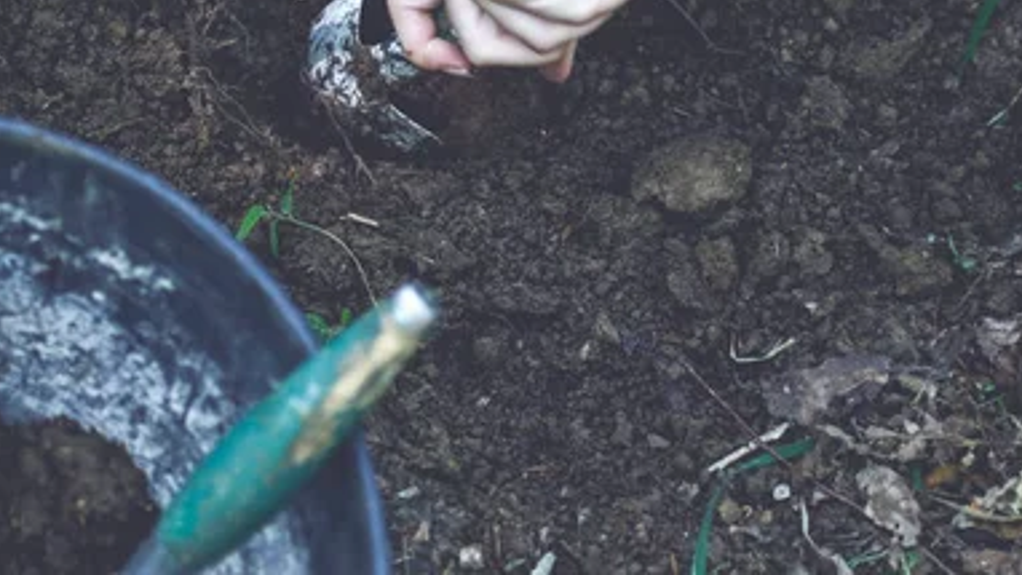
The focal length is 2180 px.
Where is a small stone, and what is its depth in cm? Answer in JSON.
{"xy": [694, 175], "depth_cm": 106.2}
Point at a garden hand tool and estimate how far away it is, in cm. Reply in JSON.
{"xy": [391, 62], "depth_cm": 106.2}
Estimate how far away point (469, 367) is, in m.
1.048
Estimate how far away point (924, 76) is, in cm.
109.8
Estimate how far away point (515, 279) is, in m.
1.055
